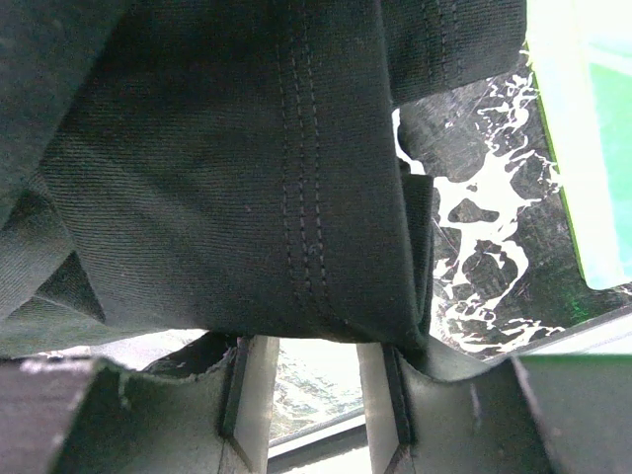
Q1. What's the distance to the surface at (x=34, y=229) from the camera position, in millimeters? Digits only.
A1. 114

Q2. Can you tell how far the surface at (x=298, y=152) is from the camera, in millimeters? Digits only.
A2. 78

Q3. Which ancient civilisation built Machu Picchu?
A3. The Inca

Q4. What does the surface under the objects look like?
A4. It has a black and white marbled pattern.

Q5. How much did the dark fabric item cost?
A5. The photo doesn't show its price, so I can't tell.

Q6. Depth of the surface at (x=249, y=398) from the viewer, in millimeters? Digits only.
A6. 85

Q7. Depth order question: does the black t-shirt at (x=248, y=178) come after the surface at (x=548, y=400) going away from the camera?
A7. yes

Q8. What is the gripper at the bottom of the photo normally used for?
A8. Grasping and holding things

